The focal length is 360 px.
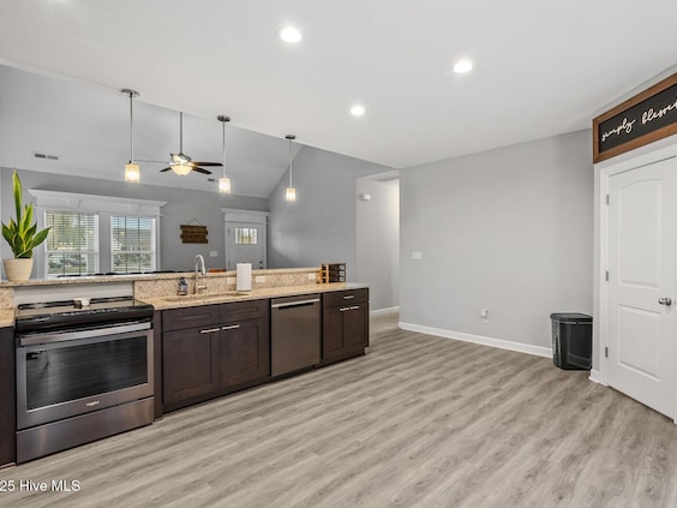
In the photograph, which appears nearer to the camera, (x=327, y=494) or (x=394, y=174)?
(x=327, y=494)

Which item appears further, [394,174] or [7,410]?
[394,174]

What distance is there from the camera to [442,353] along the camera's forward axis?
4.64 m

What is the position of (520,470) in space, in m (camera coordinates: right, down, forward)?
(1.10, 1.30, 2.16)

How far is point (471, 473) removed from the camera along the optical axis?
2137mm

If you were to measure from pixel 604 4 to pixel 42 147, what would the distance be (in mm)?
8231

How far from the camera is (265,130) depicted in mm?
4413

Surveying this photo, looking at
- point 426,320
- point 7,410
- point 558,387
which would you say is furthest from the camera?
point 426,320

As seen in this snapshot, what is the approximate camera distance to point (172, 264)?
28.1 ft

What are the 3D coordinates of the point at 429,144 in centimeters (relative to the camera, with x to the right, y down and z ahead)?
(122, -146, 482)

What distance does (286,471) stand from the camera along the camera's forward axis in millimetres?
2212

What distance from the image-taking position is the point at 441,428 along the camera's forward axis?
106 inches

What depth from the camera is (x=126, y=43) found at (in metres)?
2.57

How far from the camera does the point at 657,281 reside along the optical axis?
2892 millimetres

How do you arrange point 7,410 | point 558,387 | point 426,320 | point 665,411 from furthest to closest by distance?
point 426,320, point 558,387, point 665,411, point 7,410

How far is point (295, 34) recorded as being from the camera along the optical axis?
242 cm

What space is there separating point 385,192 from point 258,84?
491cm

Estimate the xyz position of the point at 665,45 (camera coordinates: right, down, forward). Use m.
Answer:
(2.29, -1.46, 2.44)

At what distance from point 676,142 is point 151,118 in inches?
285

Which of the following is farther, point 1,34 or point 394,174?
point 394,174

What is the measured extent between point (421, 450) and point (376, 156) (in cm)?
417

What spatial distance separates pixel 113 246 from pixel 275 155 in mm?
3979

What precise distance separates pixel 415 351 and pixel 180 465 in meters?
3.18
